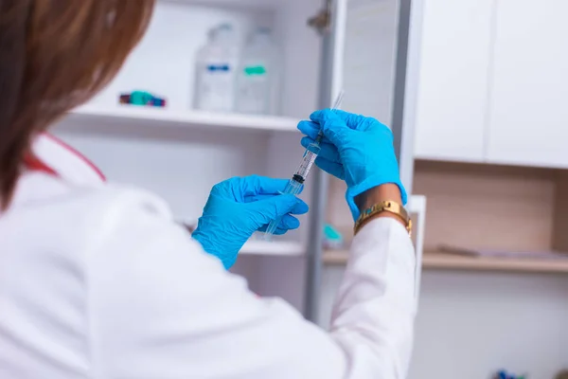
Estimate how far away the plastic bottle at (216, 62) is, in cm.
166.8
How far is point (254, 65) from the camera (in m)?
1.681
